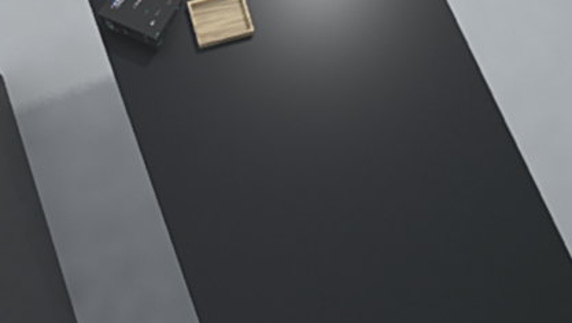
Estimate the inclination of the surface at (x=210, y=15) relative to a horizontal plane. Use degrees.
0
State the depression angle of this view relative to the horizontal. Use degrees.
79
